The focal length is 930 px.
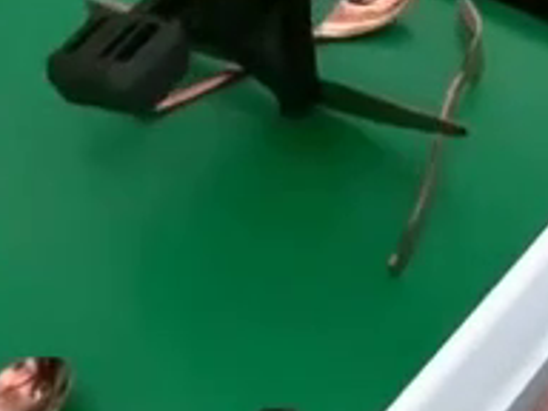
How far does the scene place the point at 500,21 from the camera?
18.92 inches

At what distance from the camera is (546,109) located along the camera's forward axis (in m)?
0.43

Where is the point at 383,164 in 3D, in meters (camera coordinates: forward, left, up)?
(0.425, -0.052, 0.019)

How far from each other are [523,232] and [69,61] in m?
0.20

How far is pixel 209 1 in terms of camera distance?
400 millimetres

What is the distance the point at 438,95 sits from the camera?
44.7 cm

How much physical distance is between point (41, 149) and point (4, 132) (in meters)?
0.02

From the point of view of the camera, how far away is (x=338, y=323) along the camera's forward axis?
0.37 meters

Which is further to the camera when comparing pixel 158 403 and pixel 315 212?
pixel 315 212

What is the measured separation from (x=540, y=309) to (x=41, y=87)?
0.28 m

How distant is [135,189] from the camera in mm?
433

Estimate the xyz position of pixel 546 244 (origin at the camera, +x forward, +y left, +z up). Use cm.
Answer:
(31.9, -9.7, -1.4)

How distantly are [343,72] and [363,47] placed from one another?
0.02 metres

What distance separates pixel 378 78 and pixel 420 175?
69 millimetres

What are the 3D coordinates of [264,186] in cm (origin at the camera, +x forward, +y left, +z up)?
(42.4, 0.3, 0.8)

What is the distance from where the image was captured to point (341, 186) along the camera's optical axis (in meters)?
0.42

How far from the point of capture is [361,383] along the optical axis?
35.0 centimetres

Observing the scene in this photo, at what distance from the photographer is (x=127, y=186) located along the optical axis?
435 mm
